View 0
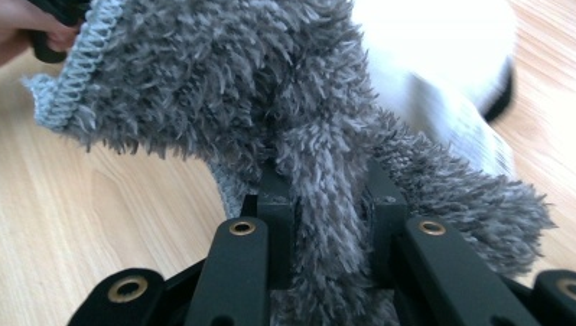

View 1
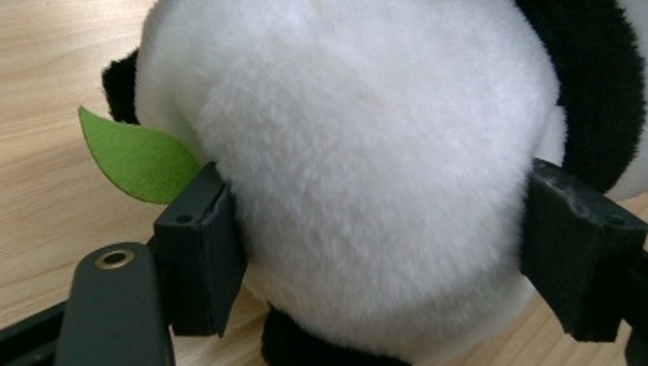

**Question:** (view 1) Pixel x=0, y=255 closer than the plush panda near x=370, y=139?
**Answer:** No.

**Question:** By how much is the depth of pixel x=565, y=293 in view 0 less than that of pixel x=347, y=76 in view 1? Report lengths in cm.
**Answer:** 3.0 cm.

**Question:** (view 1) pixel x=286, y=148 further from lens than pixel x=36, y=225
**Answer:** No.

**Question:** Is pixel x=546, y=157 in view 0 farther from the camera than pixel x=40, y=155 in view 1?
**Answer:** Yes.

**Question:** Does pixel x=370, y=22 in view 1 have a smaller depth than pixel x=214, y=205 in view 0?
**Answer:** Yes.

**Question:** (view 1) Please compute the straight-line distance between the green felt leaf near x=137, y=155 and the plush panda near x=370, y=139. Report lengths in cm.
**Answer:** 4.9 cm.

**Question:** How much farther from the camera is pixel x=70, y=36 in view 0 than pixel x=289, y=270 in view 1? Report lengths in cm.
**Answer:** 12.2 cm.

